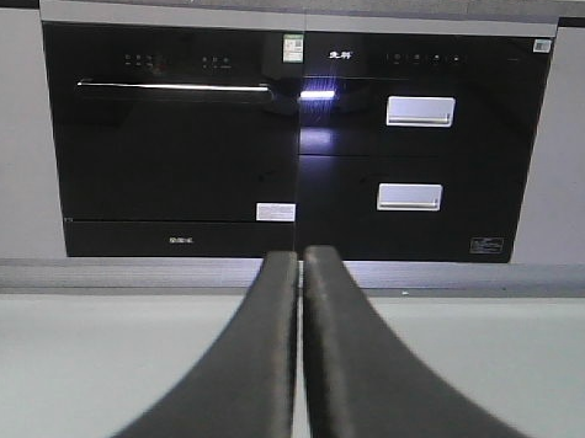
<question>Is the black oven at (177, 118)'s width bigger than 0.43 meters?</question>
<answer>Yes</answer>
